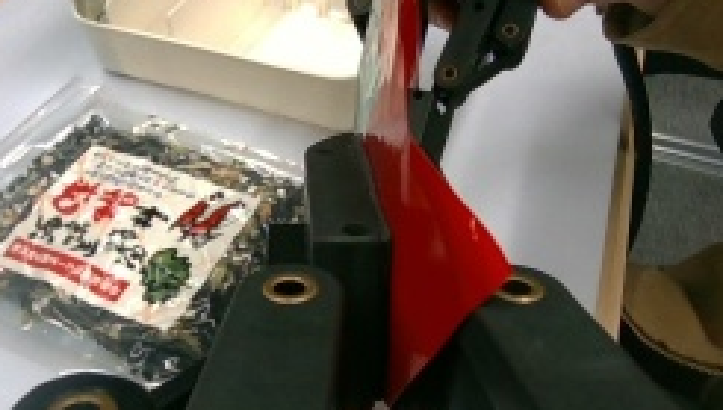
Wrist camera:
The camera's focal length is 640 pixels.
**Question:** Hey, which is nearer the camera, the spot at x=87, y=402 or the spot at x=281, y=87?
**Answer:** The spot at x=87, y=402

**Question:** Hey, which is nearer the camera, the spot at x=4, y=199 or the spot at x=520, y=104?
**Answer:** The spot at x=4, y=199

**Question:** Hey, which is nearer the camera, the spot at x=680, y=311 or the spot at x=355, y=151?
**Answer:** The spot at x=355, y=151

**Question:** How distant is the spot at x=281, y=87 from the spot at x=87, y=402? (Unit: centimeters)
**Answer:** 35.5cm

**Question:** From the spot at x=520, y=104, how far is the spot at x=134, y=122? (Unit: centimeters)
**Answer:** 26.2cm

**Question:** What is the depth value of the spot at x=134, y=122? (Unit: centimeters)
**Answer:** 41.4cm

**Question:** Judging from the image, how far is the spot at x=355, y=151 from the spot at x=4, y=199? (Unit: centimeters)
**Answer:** 32.4cm

